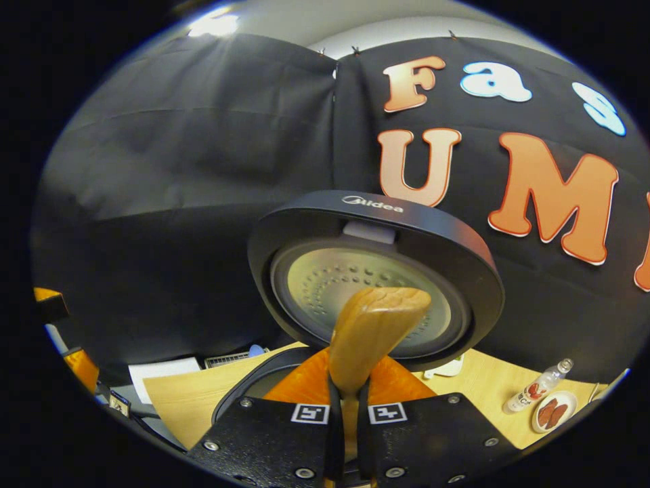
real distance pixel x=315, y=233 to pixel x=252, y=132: 905 millimetres.
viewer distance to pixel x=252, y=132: 793 millimetres.
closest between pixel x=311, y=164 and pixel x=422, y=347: Pixel x=422, y=347.
